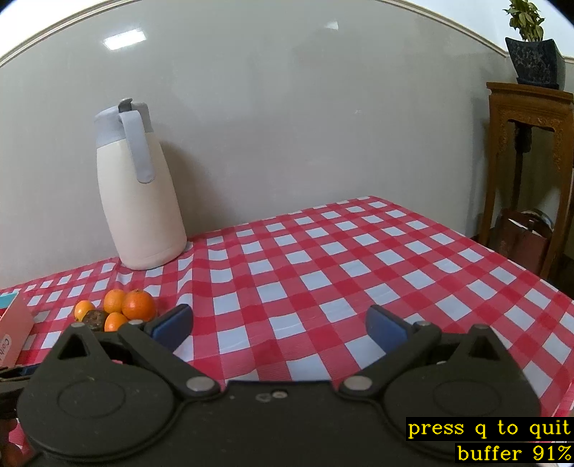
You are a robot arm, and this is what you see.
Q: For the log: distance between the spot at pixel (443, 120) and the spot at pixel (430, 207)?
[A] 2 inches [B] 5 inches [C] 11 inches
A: C
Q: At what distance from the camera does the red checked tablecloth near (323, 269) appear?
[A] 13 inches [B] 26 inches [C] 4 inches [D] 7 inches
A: A
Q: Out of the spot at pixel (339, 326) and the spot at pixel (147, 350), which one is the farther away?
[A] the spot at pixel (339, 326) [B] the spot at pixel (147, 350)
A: A
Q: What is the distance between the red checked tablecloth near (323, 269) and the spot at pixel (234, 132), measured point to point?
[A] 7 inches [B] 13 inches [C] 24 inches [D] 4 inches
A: B
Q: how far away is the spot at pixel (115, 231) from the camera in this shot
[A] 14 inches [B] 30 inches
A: A
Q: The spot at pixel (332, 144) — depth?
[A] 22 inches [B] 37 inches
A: A
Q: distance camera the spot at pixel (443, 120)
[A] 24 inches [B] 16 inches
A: A
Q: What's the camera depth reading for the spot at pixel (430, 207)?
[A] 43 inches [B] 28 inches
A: B
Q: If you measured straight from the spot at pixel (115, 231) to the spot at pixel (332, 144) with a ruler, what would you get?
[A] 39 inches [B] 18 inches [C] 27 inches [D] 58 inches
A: B
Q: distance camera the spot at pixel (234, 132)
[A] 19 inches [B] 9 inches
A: A
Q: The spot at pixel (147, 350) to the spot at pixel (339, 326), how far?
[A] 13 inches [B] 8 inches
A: B
